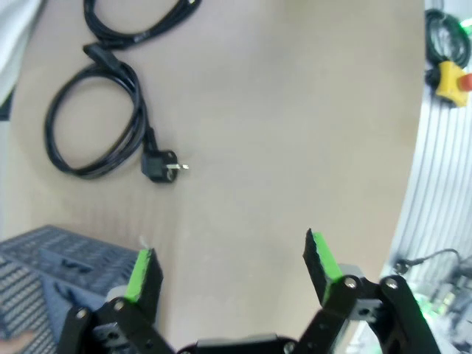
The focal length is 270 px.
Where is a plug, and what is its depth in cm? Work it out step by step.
Pixel: (161, 166)
Edges: (165, 150), (165, 182)
Size in pixels = 182 − 150 = 32 px
True size ≈ 3.5 cm
Depth = focal length × true size / size in pixels = 270 × 3.5 / 32 = 29.5 cm
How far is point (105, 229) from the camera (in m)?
0.32
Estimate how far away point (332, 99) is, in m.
0.30
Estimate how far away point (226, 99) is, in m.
0.30
